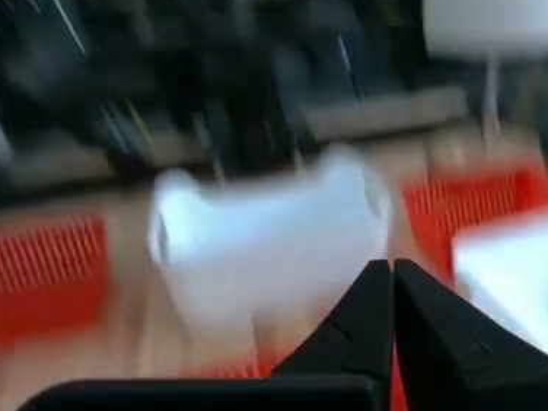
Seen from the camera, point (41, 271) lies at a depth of 495 millimetres.
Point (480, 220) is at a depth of 479 millimetres.
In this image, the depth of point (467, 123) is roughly 687 millimetres.
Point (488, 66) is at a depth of 512 millimetres.
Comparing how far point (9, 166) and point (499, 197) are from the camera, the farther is point (9, 166).
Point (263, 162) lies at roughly 665 millimetres from the camera.
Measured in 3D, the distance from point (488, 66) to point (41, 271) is 519 millimetres.
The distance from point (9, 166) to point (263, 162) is 362 millimetres.
